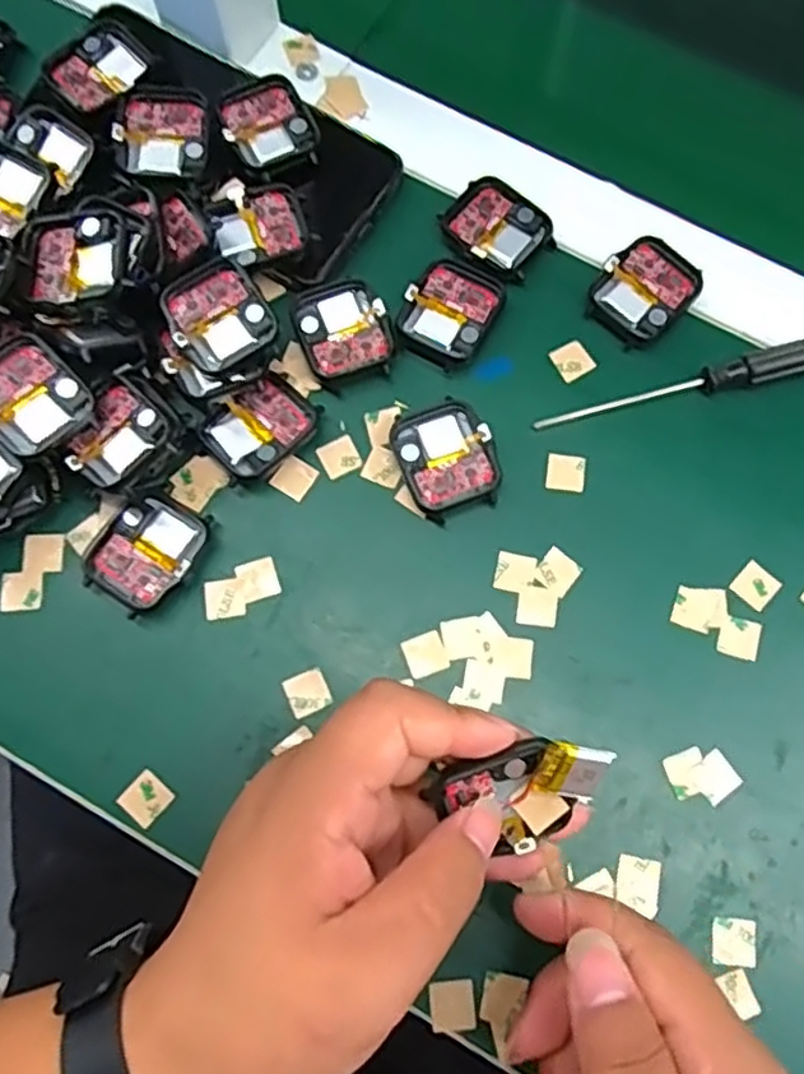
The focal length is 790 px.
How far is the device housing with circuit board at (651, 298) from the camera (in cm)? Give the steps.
Edges: (674, 249), (609, 330)
Actual size ≈ 4.5 cm
Size in pixels = √((674 - 609)² + (330 - 249)²) = 104 px
Distance = focal length × actual size / size in pixels = 790 × 4.5 / 104 = 34.2 cm
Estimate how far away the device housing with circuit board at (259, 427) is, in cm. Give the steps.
Edges: (219, 462), (297, 391)
Actual size ≈ 4.3 cm
Size in pixels = √((297 - 219)² + (462 - 391)²) = 105 px
Distance = focal length × actual size / size in pixels = 790 × 4.3 / 105 = 32.4 cm
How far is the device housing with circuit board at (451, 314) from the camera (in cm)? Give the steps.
Edges: (471, 268), (423, 356)
Actual size ≈ 4.3 cm
Size in pixels = √((471 - 423)² + (356 - 268)²) = 100 px
Distance = focal length × actual size / size in pixels = 790 × 4.3 / 100 = 34.0 cm
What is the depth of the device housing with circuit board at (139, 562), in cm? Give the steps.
Edges: (180, 504), (114, 598)
Actual size ≈ 4.5 cm
Size in pixels = √((180 - 114)² + (598 - 504)²) = 115 px
Distance = focal length × actual size / size in pixels = 790 × 4.5 / 115 = 30.9 cm
